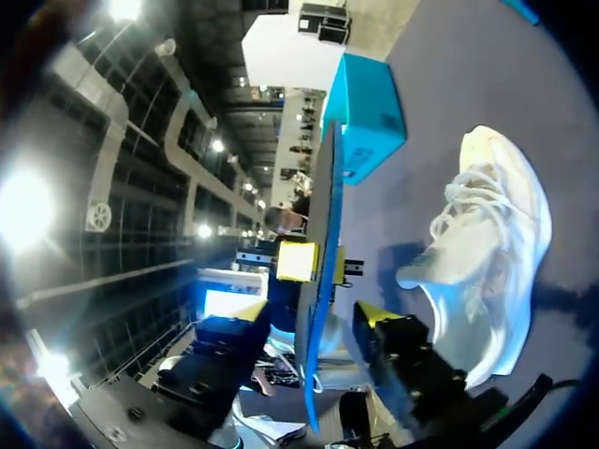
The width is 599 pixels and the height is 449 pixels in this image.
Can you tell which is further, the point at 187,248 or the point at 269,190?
the point at 269,190

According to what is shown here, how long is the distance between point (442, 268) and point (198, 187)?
24.325 feet

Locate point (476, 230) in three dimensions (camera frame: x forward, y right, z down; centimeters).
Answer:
(10.5, 11.8, 0.0)

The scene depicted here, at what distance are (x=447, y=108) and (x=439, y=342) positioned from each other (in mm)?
348

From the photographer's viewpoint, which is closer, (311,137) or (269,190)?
(311,137)

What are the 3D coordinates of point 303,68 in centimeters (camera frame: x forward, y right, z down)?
(400.7, -23.6, -436.2)

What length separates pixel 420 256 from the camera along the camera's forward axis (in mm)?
129

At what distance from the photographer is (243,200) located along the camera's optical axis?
7509mm

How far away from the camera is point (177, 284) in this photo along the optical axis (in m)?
5.242

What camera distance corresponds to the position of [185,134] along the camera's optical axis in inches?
187.84

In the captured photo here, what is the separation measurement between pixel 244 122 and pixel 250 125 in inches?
11.99

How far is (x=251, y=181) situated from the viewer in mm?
7629

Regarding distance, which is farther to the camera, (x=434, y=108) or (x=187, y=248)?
(x=187, y=248)

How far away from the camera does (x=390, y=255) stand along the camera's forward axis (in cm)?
44.5

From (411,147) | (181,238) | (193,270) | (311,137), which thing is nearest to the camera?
(411,147)

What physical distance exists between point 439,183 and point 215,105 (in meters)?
8.322

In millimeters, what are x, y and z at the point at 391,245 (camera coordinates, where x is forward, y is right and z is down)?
(443, 189, 37)

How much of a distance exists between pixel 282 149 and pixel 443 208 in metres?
7.407

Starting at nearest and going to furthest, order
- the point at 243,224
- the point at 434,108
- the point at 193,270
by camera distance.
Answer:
the point at 434,108 < the point at 193,270 < the point at 243,224

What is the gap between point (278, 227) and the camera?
4.943 feet

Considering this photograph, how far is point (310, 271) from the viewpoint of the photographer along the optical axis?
10.8 cm

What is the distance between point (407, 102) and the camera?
0.347 meters

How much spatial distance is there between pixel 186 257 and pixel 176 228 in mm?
1155
